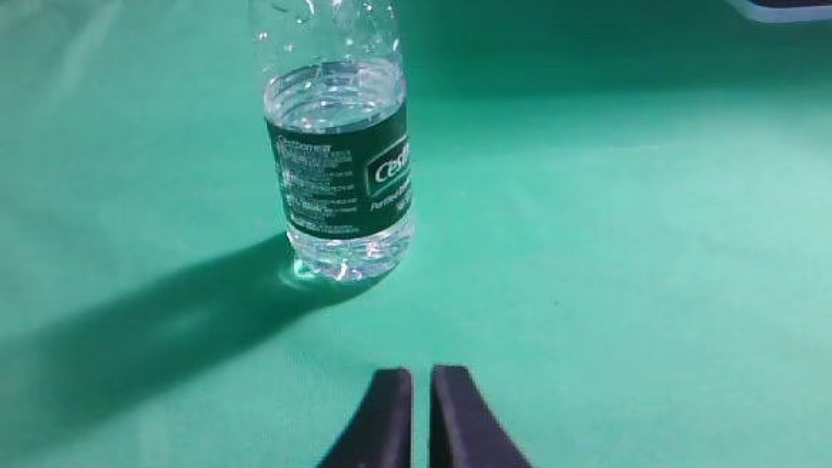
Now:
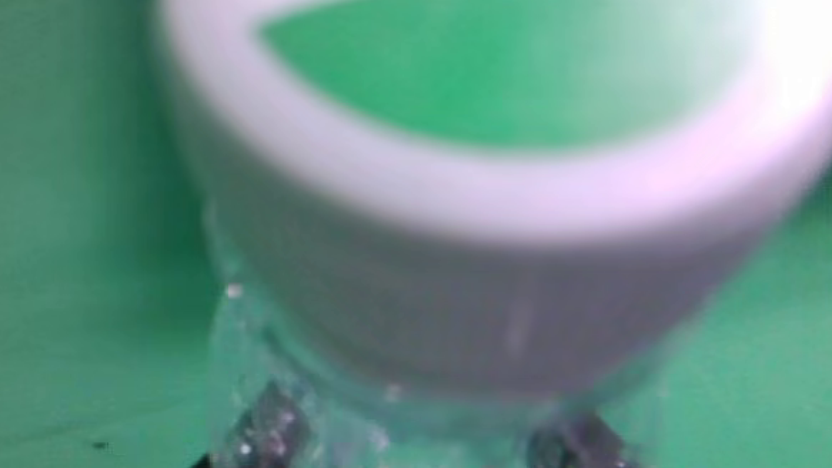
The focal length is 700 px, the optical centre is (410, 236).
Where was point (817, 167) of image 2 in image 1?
out of view
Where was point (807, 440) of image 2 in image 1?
out of view
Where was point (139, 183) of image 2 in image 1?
hidden
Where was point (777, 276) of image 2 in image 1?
out of view
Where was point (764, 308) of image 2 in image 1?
out of view
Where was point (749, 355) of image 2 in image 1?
out of view
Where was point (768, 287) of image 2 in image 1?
out of view
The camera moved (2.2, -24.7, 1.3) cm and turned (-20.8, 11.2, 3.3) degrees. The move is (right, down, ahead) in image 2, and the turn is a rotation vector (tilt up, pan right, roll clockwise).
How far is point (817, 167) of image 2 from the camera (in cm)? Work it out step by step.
Same point in image 1: out of view, so can't triangulate
Depth ≈ 42.3 cm
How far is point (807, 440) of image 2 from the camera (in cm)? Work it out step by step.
Same point in image 1: out of view, so can't triangulate
Depth ≈ 34.1 cm
